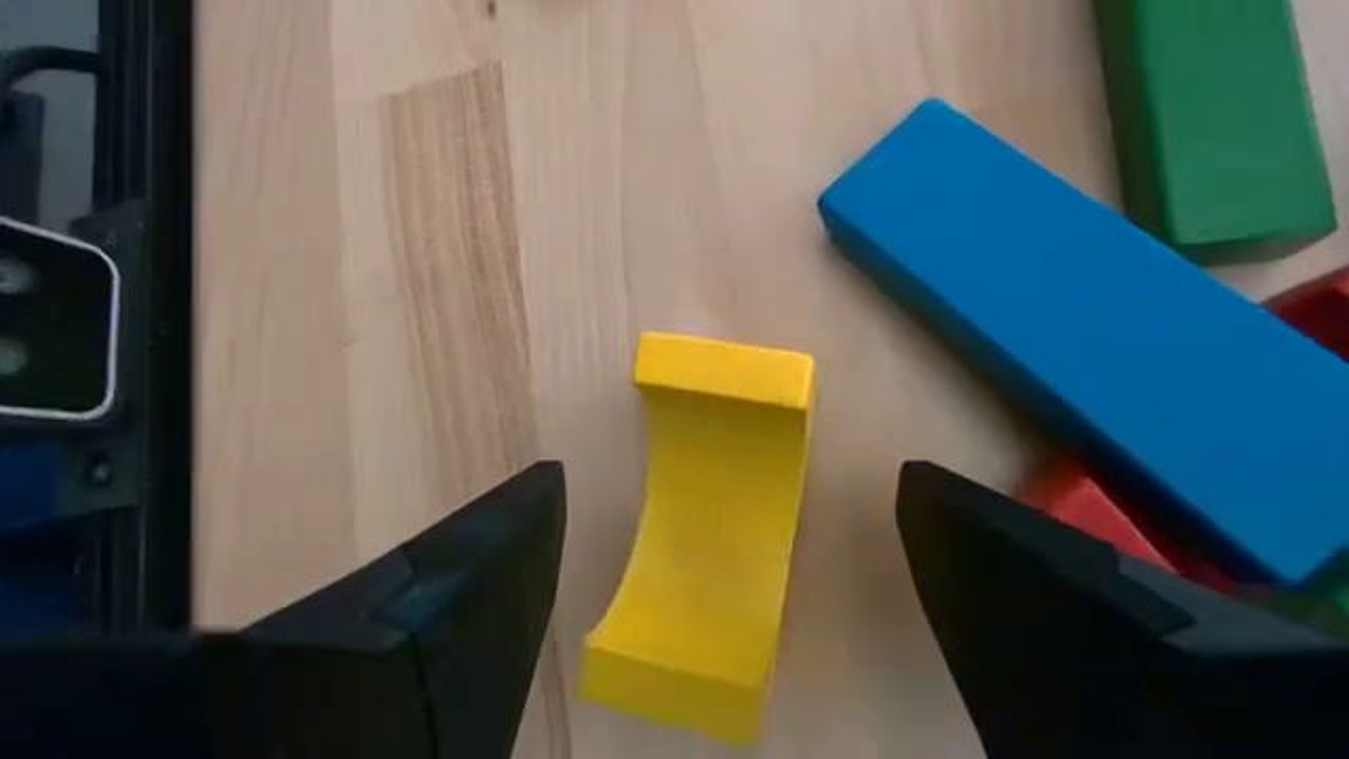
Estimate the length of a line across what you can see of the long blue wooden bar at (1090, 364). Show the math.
Actual span ≈ 3.3 cm
Edge pixels: (1047, 431), (1166, 247)
Span in pixels = sqrt((1166 - 1047)^2 + (431 - 247)^2) = 219 px
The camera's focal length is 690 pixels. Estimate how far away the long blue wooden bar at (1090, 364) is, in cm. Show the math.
Distance from the camera = focal length * actual span / span in pixels = 690 * 3.3 / 219 = 10.4 cm
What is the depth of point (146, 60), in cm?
19.0
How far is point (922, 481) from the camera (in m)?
0.105
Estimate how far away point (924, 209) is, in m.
0.120
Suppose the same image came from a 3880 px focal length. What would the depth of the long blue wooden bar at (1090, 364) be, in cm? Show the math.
Distance from the camera = focal length * actual span / span in pixels = 3880 * 3.3 / 219 = 58.5 cm
